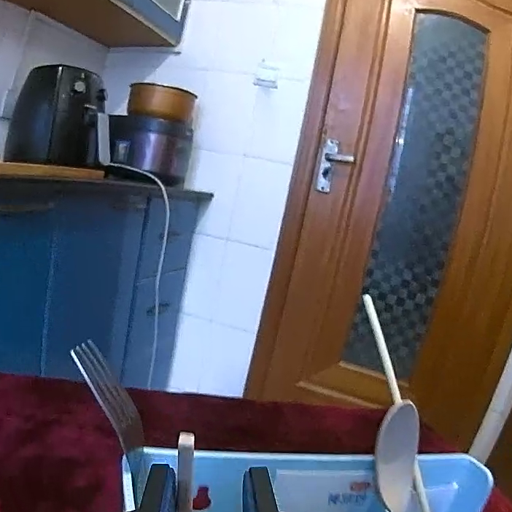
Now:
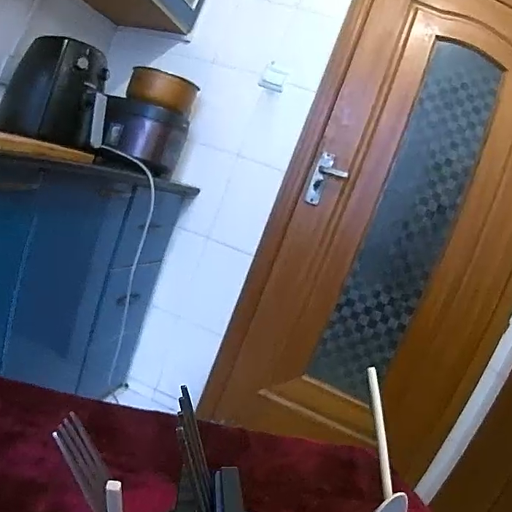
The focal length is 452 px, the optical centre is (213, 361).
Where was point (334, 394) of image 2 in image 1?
[372, 376]
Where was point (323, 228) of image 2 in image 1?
[338, 214]
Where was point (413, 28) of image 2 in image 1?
[392, 6]
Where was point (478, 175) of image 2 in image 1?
[480, 139]
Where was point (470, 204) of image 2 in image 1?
[477, 169]
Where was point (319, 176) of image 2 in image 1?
[326, 164]
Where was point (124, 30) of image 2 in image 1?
[115, 51]
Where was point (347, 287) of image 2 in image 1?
[370, 269]
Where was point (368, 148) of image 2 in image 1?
[369, 129]
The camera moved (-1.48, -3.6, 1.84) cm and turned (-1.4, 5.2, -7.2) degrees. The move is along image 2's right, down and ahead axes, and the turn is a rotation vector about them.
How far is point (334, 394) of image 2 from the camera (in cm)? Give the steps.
Same point in image 1: (372, 376)
Lens distortion: too large to triangulate
Depth ≈ 150.6 cm
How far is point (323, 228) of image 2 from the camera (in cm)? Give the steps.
Same point in image 1: (338, 214)
Lens distortion: too large to triangulate
Depth ≈ 136.4 cm
